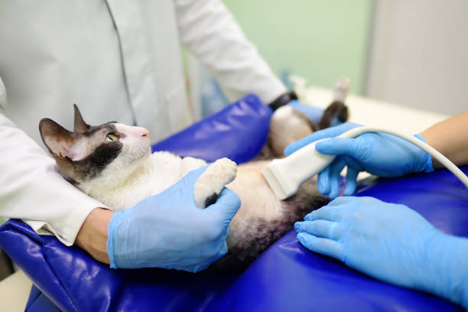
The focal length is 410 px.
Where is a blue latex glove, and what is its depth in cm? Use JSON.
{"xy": [364, 157], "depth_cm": 49.7}
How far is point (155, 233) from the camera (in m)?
0.416
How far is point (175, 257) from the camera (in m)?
0.430
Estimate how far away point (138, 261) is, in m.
0.426
